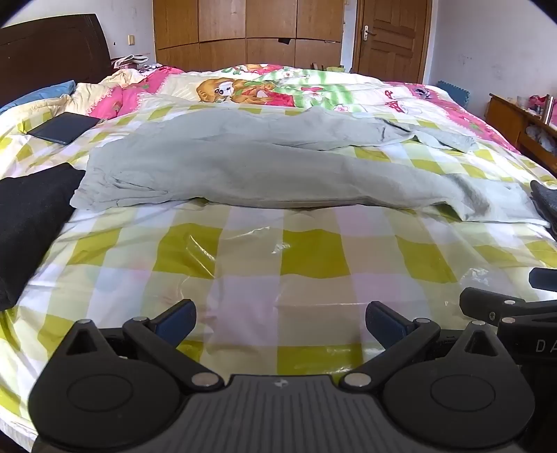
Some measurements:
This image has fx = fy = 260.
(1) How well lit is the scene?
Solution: Brightly and fairly evenly lit.
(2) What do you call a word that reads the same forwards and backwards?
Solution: A palindrome
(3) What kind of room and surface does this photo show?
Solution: It shows a bedroom, looking across a bed with a checked sheet.
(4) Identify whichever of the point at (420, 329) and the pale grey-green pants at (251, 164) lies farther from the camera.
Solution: the pale grey-green pants at (251, 164)
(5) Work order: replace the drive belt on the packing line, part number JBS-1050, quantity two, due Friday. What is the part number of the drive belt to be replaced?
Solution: JBS-1050
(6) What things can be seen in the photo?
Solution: There is a pair of pale greyish pants, a colourful cartoon quilt, some dark items, wooden cupboards, a wooden door and black gripper parts.
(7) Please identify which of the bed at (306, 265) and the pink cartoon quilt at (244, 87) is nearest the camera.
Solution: the bed
